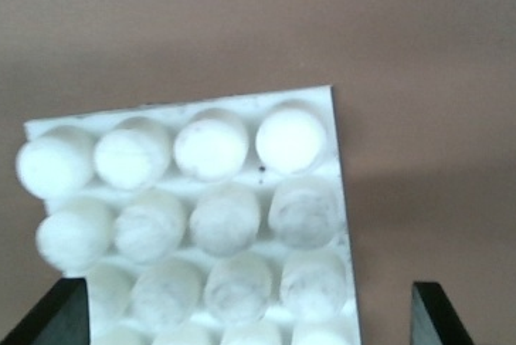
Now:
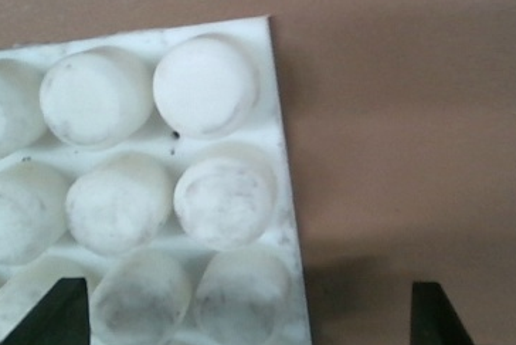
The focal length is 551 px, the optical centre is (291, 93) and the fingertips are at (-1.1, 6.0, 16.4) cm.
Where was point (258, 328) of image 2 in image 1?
[327, 306]
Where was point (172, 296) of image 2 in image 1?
[265, 284]
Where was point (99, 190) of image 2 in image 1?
[217, 213]
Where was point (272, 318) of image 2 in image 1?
[336, 299]
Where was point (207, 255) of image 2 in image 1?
[291, 256]
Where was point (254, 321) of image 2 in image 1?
[324, 301]
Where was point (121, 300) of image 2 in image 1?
[230, 288]
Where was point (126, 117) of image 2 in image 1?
[237, 162]
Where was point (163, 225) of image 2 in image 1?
[257, 234]
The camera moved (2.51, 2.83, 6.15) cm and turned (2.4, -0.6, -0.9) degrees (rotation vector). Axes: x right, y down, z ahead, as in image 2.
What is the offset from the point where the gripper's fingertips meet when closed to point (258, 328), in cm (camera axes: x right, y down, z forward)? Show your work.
In image 1: (327, 306)
Lens distortion: small
With the camera's turn undone = (327, 306) rotated by (-2.4, 0.6, 0.9) degrees = (330, 334)
Disparity in x = 330 − 258 = 72 px
Pixels from centre = 330 − 291 = 39 px
Depth = (focal length × move right − pixels from centre × move ahead) ÷ disparity = (551 × 2.51 − 39 × 6.15) ÷ 72 = (1383.01 − 239.85) ÷ 72 = 1143.16 ÷ 72 = 15.9 cm
Right of the camera = (x − centre x) × depth ÷ focal length = (258 − 291) × 15.9 ÷ 551 = -1.0 cm
Down from the camera = (y − centre y) × depth ÷ focal length = (328 − 93) × 15.9 ÷ 551 = 6.8 cm
From the fingertips = (right, down, depth) − fingertips = (-1.0, 6.8, 15.9) − (-1.1, 6.0, 16.4) = (0.1, 0.8, -0.5) cm
Would closing now pinch that exact spot? yes
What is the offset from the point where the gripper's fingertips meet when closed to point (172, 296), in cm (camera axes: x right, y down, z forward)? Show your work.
In image 1: (265, 284)
Lens distortion: small
With the camera's turn undone = (265, 284) rotated by (-2.4, 0.6, 0.9) degrees = (267, 310)
Disparity in x = 267 − 172 = 95 px
Pixels from centre = 267 − 291 = -24 px
Depth = (focal length × move right − pixels from centre × move ahead) ÷ disparity = (551 × 2.51 − (-24) × 6.15) ÷ 95 = (1383.01 − (-147.6)) ÷ 95 = 1530.61 ÷ 95 = 16.1 cm
Right of the camera = (x − centre x) × depth ÷ focal length = (172 − 291) × 16.1 ÷ 551 = -3.5 cm
Down from the camera = (y − centre y) × depth ÷ focal length = (296 − 93) × 16.1 ÷ 551 = 5.9 cm
From the fingertips = (right, down, depth) − fingertips = (-3.5, 5.9, 16.1) − (-1.1, 6.0, 16.4) = (-2.4, -0.1, -0.3) cm
Would closing now pinch that exact spot? maybe
